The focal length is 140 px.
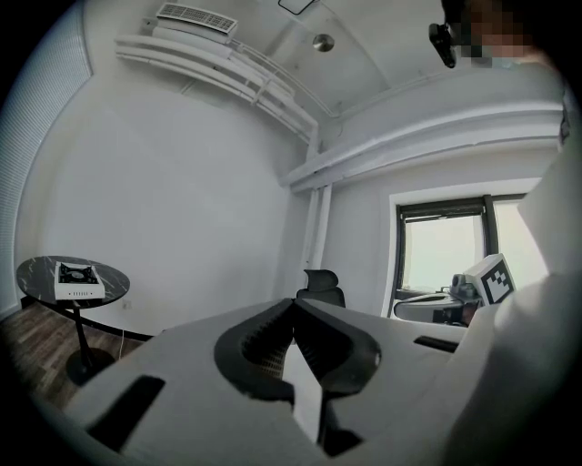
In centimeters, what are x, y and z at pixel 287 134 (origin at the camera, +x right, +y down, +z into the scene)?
(-5.3, -157.3, 193.6)

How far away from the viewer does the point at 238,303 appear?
1368 mm

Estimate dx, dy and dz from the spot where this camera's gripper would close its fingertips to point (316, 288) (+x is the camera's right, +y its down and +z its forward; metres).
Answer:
(0.172, 0.354, 0.835)

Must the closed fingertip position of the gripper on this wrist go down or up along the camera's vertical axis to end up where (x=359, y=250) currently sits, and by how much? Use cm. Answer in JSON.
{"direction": "down", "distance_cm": 13.2}

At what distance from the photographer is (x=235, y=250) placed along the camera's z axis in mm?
1400

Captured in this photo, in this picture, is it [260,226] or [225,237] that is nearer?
[225,237]

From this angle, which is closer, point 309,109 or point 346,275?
point 346,275

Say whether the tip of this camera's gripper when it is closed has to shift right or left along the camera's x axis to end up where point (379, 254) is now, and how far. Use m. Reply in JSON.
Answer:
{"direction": "right", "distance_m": 0.792}

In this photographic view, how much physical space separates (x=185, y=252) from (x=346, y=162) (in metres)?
1.76

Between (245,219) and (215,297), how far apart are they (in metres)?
0.89

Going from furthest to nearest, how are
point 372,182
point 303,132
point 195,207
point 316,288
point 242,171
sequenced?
point 303,132 → point 242,171 → point 372,182 → point 195,207 → point 316,288

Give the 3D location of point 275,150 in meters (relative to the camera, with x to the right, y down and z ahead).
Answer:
(-0.226, -1.151, 1.769)

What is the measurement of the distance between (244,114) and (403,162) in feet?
6.55

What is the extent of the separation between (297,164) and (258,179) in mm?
787

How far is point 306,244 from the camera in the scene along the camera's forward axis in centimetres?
157.4

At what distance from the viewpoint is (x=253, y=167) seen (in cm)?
156.2

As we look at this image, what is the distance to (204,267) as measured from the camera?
3.892 feet

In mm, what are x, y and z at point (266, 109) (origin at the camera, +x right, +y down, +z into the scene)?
(-301, -1525, 1363)

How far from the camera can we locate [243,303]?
4.591 ft

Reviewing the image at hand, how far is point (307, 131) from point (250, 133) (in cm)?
78.1

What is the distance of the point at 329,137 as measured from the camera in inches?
70.49

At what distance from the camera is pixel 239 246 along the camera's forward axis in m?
1.43

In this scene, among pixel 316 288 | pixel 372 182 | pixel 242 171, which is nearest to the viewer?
pixel 316 288

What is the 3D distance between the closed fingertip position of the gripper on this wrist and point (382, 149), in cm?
133.3

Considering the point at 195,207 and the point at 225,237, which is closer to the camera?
the point at 195,207

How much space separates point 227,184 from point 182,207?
0.52 metres

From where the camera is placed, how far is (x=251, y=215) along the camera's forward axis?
153.1 cm
